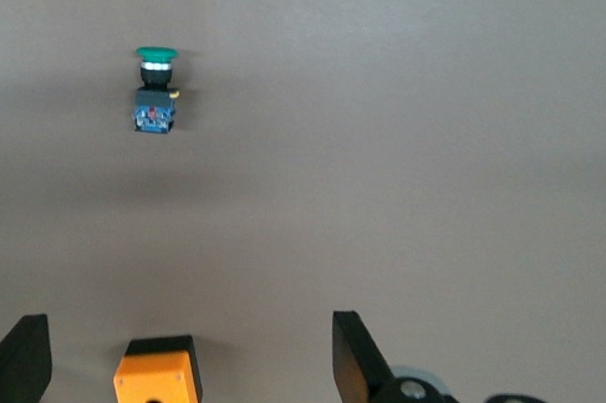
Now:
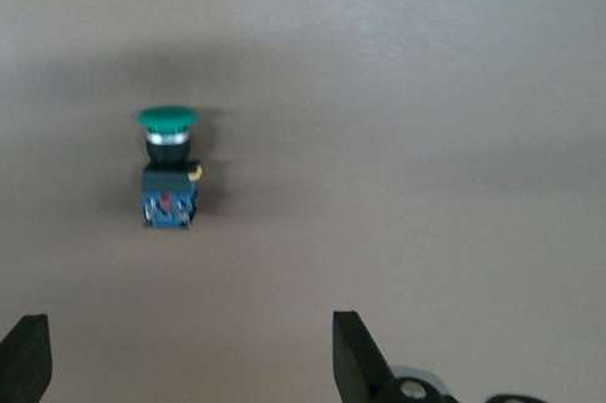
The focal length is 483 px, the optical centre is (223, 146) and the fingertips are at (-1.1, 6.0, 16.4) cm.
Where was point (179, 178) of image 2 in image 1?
[163, 95]
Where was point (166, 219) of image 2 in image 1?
[151, 125]
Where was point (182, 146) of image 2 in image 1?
[166, 72]
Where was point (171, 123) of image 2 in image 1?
[160, 54]
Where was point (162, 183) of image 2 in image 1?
[150, 98]
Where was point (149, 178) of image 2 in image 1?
[141, 94]
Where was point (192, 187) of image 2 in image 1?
[171, 104]
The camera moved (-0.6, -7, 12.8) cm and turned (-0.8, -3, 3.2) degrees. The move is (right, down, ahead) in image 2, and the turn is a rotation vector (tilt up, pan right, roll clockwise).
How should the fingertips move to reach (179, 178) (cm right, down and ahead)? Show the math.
Same point in image 1: (163, 95)
Lens distortion: small
Corrected for the turn = (163, 95) rotated by (0.8, 3, -3.2) degrees = (186, 91)
Disparity in y = 91 - 178 = -87 px
Pixels from centre = 91 - 146 = -55 px
Depth = (focal length * move down - pixels from centre * move ahead) / disparity = (483 * (-7) - (-55) * 12.8) / (-87) = (-3381 - (-704)) / (-87) = -2677 / (-87) = 30.8 cm
Right of the camera = (x - centre x) * depth / focal length = (179 - 223) * 30.8 / 483 = -2.8 cm
Down from the camera = (y - centre y) * depth / focal length = (178 - 146) * 30.8 / 483 = 2.0 cm
From the fingertips = (right, down, depth) - fingertips = (-2.8, 2.0, 30.8) - (-1.1, 6.0, 16.4) = (-1.7, -4.0, 14.4) cm
Between the fingers? no
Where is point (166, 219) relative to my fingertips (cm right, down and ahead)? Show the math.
Same point in image 1: (151, 125)
Lens distortion: small
Corrected for the turn = (151, 125) rotated by (0.8, 3, -3.2) degrees = (175, 122)
Disparity in y = 122 - 219 = -97 px
Pixels from centre = 122 - 146 = -24 px
Depth = (focal length * move down - pixels from centre * move ahead) / disparity = (483 * (-7) - (-24) * 12.8) / (-97) = (-3381 - (-307.2)) / (-97) = -3073.8 / (-97) = 31.7 cm
Right of the camera = (x - centre x) * depth / focal length = (166 - 223) * 31.7 / 483 = -3.7 cm
Down from the camera = (y - centre y) * depth / focal length = (219 - 146) * 31.7 / 483 = 4.8 cm
From the fingertips = (right, down, depth) - fingertips = (-3.7, 4.8, 31.7) - (-1.1, 6.0, 16.4) = (-2.6, -1.2, 15.3) cm
Between the fingers? no
